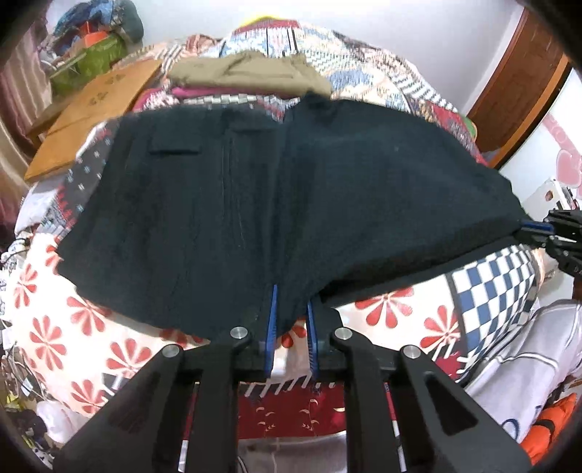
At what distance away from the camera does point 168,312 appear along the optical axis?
0.380 feet

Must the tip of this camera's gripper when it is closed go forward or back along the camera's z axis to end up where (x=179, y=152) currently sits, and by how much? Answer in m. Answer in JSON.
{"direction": "forward", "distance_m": 0.033}

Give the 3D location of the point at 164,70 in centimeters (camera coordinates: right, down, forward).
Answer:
(-48.7, -63.2, 57.7)

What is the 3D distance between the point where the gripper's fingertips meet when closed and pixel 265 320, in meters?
0.05

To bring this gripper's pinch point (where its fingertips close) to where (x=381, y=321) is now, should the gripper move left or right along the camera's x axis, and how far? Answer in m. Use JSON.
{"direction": "right", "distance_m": 0.055}

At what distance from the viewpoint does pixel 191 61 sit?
339 mm

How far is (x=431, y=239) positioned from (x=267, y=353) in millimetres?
129

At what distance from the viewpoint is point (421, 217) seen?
142 mm

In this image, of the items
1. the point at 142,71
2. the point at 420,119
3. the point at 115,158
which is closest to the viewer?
the point at 115,158

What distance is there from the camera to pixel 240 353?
70 millimetres

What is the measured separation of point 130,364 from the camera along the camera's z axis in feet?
0.34

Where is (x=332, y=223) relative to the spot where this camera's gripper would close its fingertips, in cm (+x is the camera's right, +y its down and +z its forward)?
(2.5, -4.2, 0.6)

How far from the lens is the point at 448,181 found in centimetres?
16.9

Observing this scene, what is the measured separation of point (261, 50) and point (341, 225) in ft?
2.02

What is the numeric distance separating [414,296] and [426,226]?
0.05 metres

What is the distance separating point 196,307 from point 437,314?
14.9cm

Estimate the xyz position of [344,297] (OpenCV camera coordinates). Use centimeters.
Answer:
(3.1, 3.7, 12.7)

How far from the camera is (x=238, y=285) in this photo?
0.405ft

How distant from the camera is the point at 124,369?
0.334 ft

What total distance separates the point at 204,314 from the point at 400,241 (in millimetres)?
128

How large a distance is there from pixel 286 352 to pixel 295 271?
0.06m

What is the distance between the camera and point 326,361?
6.8 cm

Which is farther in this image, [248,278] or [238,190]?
[238,190]

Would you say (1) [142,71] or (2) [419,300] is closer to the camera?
(2) [419,300]

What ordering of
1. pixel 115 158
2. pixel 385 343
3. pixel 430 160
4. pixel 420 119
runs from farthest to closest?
pixel 420 119 → pixel 430 160 → pixel 115 158 → pixel 385 343

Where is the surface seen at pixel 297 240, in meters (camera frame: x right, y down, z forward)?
(0.003, 0.003, 0.133)
